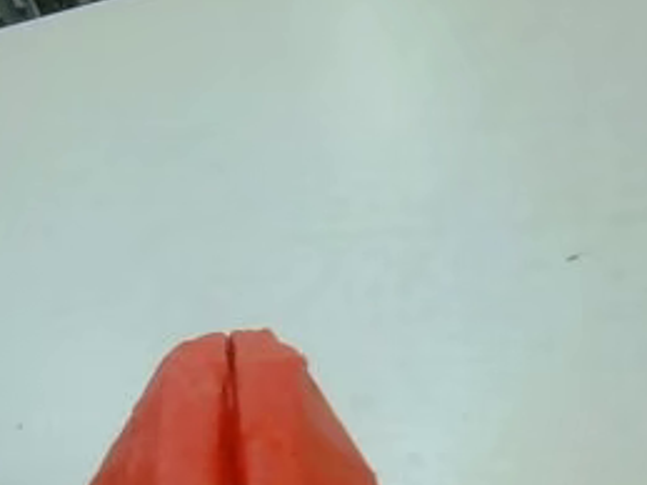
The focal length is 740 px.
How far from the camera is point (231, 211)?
11.69 inches

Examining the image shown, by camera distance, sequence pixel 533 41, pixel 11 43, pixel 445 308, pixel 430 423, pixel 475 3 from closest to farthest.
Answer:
pixel 430 423 < pixel 445 308 < pixel 533 41 < pixel 475 3 < pixel 11 43

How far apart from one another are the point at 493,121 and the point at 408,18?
0.434 ft

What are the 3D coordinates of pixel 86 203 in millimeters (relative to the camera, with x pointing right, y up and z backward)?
(-109, 18, -345)

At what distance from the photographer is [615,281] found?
203 mm

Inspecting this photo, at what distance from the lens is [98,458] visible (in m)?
0.19

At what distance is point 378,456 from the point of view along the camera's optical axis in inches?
6.71

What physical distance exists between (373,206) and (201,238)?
65 mm

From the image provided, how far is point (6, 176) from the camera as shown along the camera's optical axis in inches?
16.02

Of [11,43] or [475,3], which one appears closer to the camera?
[475,3]

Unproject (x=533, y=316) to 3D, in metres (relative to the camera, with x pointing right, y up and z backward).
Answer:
(0.053, -0.019, -0.200)

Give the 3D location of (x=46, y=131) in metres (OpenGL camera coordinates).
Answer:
(-0.162, 0.065, -0.445)

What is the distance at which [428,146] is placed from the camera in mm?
294

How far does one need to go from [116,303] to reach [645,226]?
167mm

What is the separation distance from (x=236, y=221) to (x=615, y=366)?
154mm

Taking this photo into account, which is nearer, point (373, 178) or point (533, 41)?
point (373, 178)

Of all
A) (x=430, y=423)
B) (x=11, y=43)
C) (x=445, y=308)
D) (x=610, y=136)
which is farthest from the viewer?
(x=11, y=43)

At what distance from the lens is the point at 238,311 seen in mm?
237

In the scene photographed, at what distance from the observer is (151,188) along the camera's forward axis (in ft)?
1.10

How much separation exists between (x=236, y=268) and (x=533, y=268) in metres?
0.10

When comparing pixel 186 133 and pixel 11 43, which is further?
pixel 11 43

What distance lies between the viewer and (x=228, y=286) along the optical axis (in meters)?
0.25

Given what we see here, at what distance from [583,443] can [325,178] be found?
16.2cm
